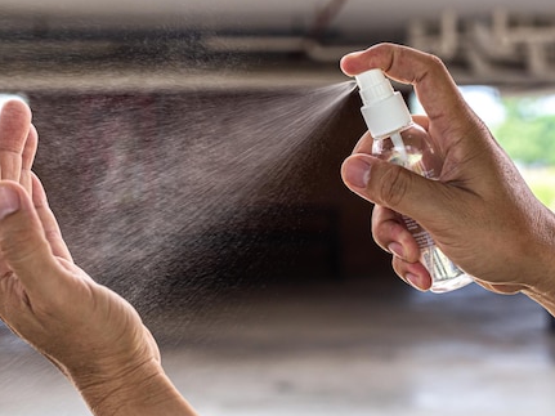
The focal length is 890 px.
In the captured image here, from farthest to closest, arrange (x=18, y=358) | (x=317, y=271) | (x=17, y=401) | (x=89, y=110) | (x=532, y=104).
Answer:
(x=532, y=104), (x=317, y=271), (x=17, y=401), (x=18, y=358), (x=89, y=110)

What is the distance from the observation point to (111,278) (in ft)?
2.42

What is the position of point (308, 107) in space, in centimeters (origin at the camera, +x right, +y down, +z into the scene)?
(3, -10, 89)

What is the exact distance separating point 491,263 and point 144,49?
1380mm

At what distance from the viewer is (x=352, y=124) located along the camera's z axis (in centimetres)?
646

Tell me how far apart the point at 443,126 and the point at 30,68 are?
0.67m

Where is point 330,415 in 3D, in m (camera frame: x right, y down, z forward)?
(0.19, 0.75, 3.22)

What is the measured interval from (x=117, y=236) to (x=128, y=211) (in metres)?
0.05

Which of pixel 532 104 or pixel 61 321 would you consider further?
pixel 532 104

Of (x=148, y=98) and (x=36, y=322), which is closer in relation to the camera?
(x=36, y=322)

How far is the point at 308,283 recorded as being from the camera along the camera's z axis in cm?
766

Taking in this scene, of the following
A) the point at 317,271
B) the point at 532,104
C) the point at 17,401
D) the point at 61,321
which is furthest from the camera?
the point at 532,104

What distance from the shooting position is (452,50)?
5.42m

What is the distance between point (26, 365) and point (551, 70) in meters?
4.69

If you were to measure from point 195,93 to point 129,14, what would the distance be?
3.42m

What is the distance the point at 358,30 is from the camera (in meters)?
6.09

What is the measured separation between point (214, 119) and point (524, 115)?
46.0 feet

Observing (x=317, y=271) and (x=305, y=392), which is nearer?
(x=305, y=392)

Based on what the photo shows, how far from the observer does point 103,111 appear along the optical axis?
107 centimetres

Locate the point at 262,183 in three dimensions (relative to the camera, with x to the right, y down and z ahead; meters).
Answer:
(-0.02, -0.03, 1.07)

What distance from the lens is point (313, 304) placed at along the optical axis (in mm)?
6419

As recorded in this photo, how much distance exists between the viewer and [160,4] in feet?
15.4

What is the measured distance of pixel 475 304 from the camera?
20.7 feet
